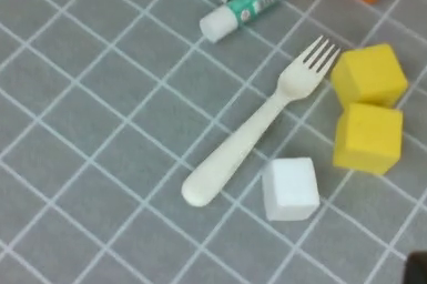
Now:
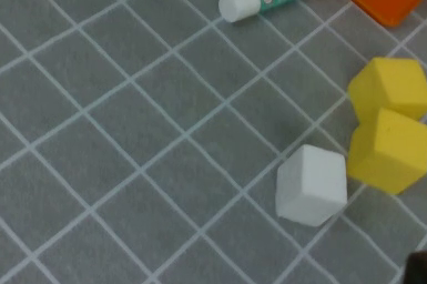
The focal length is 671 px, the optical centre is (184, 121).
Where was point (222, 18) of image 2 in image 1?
[204, 37]
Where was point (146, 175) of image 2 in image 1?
[150, 206]
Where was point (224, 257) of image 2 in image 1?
[224, 266]
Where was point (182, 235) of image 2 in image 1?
[185, 254]
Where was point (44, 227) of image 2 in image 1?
[71, 270]
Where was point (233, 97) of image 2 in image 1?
[221, 113]
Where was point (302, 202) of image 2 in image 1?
[282, 210]
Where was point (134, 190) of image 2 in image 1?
[140, 222]
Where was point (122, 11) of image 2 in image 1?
[112, 55]
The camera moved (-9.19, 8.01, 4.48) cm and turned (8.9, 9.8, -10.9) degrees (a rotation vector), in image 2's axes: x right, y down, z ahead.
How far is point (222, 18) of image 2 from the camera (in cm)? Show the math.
Same point in image 1: (204, 37)
Lens distortion: small
Without the rotation = (204, 37) rotated by (-8.9, -9.8, 10.9) degrees = (95, 135)
Parallax in x = 95 − 222 = -127 px
Pixels from centre = 95 − 184 = -89 px
Depth = (focal length × move right − pixels from centre × move ahead) / parallax = (671 × (-9.19) − (-89) × 4.48) / (-127) = (-6166.49 − (-398.72)) / (-127) = -5767.77 / (-127) = 45.4 cm
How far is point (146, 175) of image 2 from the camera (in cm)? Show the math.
Same point in image 1: (150, 206)
Lens distortion: small
Without the rotation = (150, 206) rotated by (-8.9, -9.8, 10.9) degrees = (3, 298)
Parallax in x = 3 − 146 = -143 px
Pixels from centre = 3 − 184 = -181 px
Depth = (focal length × move right − pixels from centre × move ahead) / parallax = (671 × (-9.19) − (-181) × 4.48) / (-143) = (-6166.49 − (-810.88)) / (-143) = -5355.61 / (-143) = 37.5 cm
